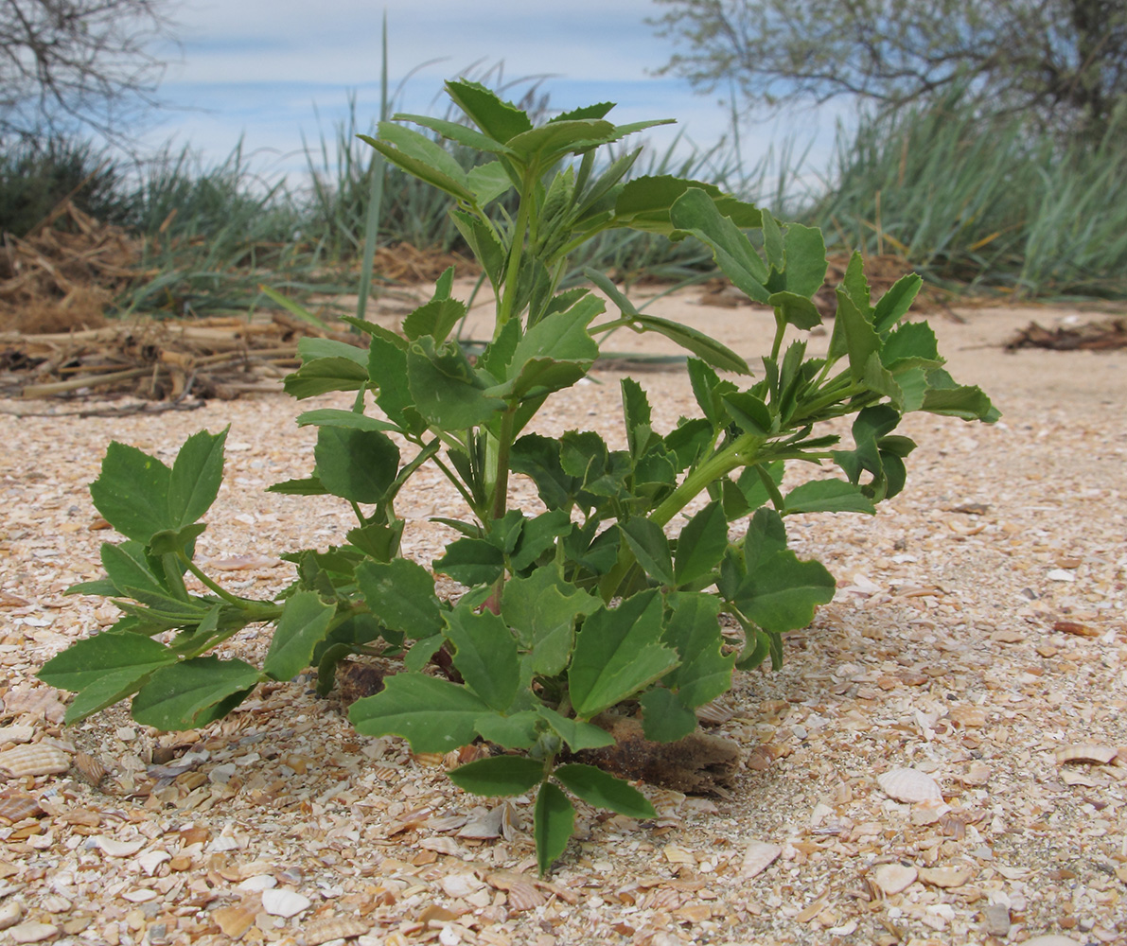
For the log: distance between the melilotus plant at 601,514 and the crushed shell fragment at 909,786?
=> about 0.102 m
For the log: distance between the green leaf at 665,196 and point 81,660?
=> about 0.178 m
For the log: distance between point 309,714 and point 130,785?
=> about 0.053 m
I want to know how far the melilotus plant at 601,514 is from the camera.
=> about 0.377 m
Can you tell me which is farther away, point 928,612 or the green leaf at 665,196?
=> point 928,612
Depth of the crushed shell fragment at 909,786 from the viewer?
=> about 0.377 m
